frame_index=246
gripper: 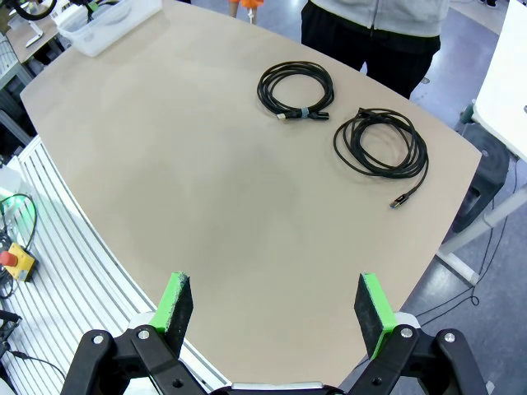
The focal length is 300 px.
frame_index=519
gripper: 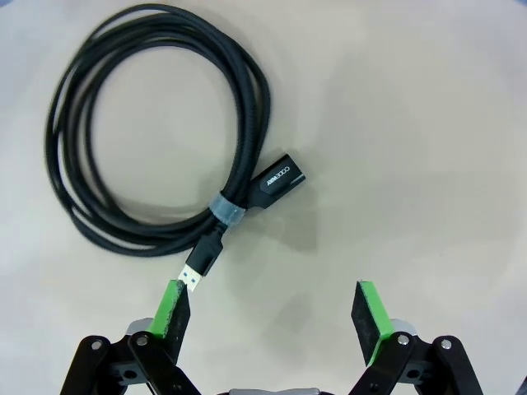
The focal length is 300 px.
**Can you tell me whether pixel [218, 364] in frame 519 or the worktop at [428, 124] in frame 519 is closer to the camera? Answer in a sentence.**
The nearer one is the worktop at [428, 124] in frame 519.

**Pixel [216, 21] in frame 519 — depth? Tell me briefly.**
Somewhere near 6.1 in.

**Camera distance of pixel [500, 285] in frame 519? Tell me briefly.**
7.1 in.

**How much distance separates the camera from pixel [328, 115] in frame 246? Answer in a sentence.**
I'd estimate 20.6 in.

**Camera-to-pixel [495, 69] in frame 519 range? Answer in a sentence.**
The camera is 5.7 in from pixel [495, 69] in frame 519.

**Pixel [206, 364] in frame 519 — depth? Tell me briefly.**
8.4 in.

